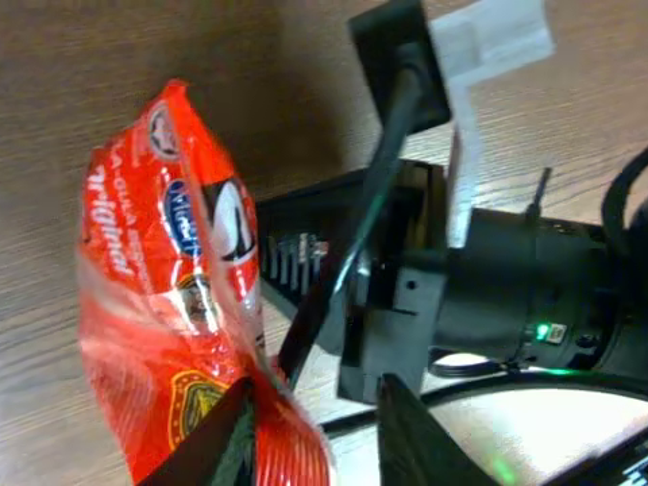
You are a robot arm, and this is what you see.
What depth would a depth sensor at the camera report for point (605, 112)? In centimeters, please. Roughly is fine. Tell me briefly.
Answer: The camera is 30 centimeters from point (605, 112).
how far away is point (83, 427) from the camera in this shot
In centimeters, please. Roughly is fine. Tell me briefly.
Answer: It's about 22 centimeters away.
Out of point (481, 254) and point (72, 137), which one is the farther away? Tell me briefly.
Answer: Probably point (72, 137).
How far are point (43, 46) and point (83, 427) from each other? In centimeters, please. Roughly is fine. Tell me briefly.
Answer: Looks like 18 centimeters.
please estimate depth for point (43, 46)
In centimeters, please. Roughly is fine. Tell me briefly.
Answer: Its depth is about 17 centimeters.
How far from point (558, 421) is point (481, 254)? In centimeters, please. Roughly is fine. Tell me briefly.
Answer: Roughly 35 centimeters in a straight line.
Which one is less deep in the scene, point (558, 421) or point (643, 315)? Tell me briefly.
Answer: That would be point (643, 315).
